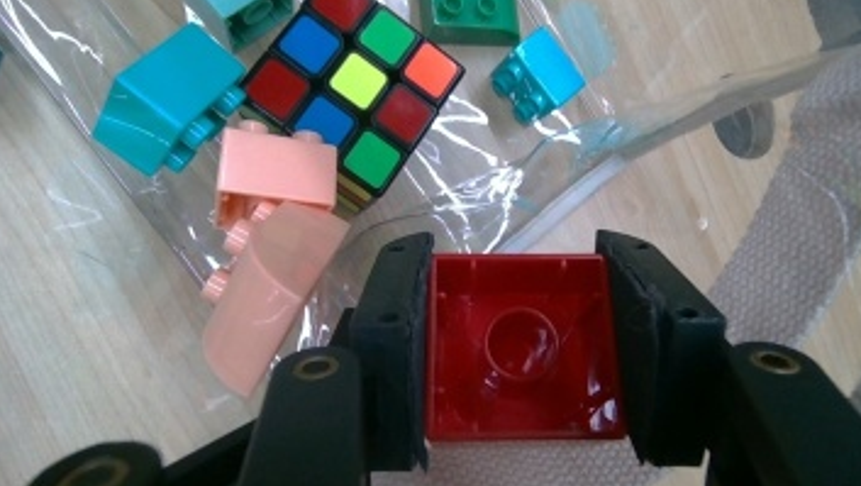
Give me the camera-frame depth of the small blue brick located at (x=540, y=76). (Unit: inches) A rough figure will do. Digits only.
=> 9
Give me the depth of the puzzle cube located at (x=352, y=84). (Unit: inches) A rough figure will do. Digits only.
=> 7
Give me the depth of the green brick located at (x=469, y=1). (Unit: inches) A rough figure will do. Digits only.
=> 9
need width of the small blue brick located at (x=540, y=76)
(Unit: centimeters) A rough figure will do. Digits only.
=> 3
